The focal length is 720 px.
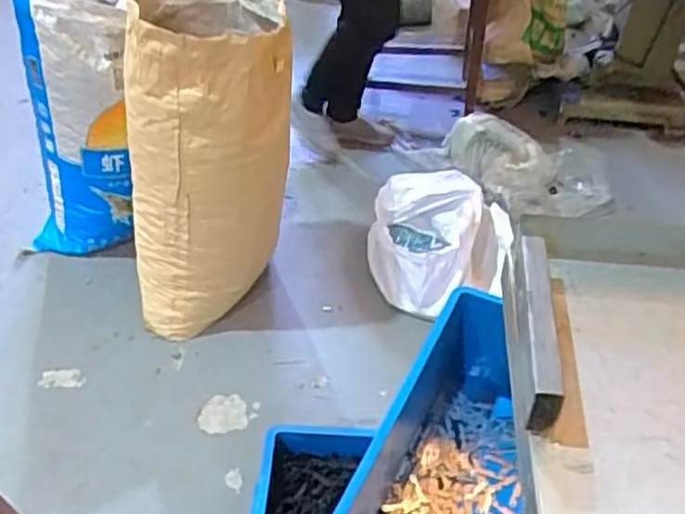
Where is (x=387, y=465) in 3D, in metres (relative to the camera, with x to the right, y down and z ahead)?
(0.072, 0.332, 1.151)

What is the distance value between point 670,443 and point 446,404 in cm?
80.5

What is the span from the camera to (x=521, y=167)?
2.294 meters

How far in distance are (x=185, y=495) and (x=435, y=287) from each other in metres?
0.755

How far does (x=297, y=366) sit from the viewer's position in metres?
1.618

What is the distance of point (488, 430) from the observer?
1.242 m

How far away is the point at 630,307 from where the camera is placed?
599 mm

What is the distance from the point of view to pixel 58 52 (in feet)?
4.833

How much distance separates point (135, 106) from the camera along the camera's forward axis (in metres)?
1.384

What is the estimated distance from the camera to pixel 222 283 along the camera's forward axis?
1.566 meters

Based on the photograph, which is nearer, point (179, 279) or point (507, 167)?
point (179, 279)

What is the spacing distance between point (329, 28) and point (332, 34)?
0.032 meters

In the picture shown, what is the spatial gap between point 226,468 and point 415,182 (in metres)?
0.921

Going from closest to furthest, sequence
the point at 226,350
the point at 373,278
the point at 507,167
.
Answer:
the point at 226,350, the point at 373,278, the point at 507,167

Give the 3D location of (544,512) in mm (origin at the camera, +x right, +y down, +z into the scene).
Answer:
(124, 157, 445)

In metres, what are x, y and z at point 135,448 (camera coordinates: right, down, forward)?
(-0.416, 0.386, 1.456)

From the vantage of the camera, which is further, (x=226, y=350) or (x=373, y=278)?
(x=373, y=278)

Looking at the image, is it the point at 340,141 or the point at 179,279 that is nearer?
the point at 179,279

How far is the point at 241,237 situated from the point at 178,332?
0.325 metres

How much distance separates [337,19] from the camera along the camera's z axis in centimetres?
244.3

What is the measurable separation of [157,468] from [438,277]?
0.779 metres

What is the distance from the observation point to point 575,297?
60.3cm

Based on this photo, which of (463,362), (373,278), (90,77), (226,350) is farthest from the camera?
(373,278)
